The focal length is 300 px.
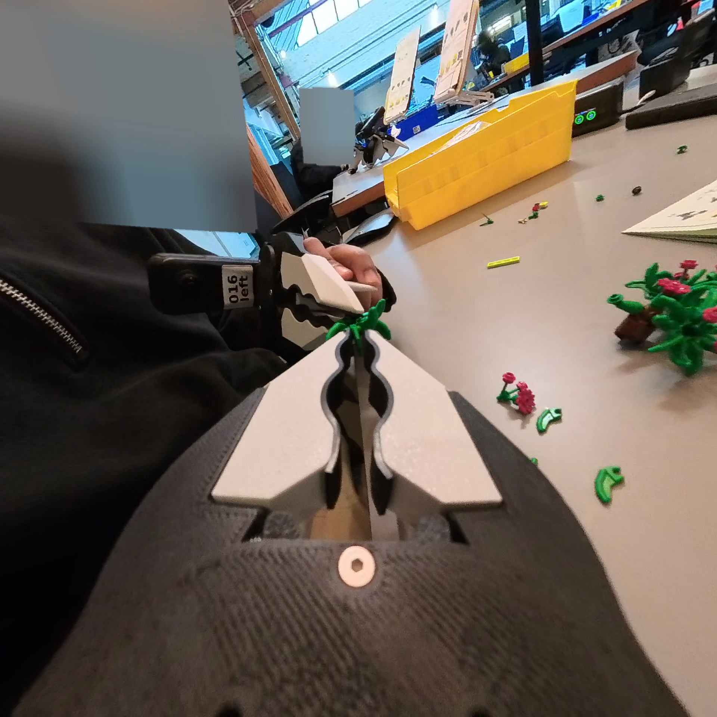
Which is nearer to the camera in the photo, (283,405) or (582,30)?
(283,405)

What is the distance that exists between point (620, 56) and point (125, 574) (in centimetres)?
113.4

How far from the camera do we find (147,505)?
0.062 m

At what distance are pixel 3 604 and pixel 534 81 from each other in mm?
1993

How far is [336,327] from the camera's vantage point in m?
0.154

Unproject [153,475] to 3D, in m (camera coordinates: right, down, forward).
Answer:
(-0.118, 0.067, 0.173)

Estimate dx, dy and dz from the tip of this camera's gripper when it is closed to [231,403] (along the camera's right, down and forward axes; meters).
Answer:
(-0.097, 0.048, 0.076)

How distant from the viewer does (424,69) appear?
4.571 m

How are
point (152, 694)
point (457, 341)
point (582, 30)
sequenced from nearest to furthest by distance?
1. point (152, 694)
2. point (457, 341)
3. point (582, 30)

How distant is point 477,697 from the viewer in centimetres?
3.8

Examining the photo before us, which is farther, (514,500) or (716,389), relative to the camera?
(716,389)

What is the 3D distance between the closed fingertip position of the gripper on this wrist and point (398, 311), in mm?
209

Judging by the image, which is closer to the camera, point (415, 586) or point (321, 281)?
point (415, 586)

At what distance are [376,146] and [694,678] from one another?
1.440 metres

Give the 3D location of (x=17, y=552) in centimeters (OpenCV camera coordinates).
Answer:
(-14.4, 8.2, 12.7)

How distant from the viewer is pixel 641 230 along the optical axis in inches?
10.53

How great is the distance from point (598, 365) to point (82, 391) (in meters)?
0.324

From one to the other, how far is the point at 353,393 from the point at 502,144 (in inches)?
18.35

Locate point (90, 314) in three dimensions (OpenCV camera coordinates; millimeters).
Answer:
(-186, -31, 208)

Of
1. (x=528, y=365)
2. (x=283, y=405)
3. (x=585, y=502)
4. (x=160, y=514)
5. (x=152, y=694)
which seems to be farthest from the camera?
(x=528, y=365)

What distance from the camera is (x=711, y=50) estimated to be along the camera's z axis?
1683 millimetres

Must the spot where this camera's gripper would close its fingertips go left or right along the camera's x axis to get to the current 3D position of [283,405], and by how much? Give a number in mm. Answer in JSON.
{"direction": "left", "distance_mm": 22}

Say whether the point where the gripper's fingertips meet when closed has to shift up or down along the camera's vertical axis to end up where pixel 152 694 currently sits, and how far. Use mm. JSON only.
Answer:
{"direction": "down", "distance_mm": 57}

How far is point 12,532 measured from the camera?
4.96 inches

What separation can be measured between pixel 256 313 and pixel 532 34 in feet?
5.689

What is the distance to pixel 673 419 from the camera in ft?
0.489

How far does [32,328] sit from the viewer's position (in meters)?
0.176
